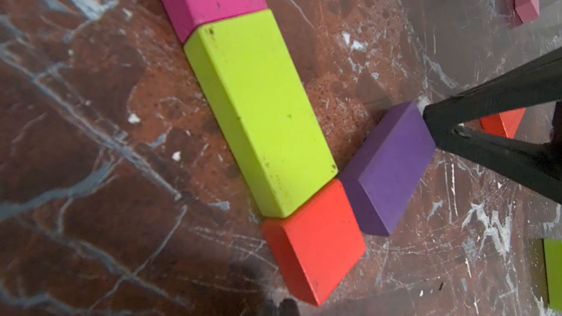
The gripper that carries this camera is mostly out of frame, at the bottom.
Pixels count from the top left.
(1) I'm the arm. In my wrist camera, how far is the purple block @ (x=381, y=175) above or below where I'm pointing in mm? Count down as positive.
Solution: -25
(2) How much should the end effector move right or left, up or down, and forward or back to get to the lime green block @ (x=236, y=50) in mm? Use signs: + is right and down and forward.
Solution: [-13, -74, +29]
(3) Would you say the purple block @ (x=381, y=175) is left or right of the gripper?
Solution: right
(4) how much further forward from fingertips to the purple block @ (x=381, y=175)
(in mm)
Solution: 42
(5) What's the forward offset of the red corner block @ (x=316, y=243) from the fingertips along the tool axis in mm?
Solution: 11
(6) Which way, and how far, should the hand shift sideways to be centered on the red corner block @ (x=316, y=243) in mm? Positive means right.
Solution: +13
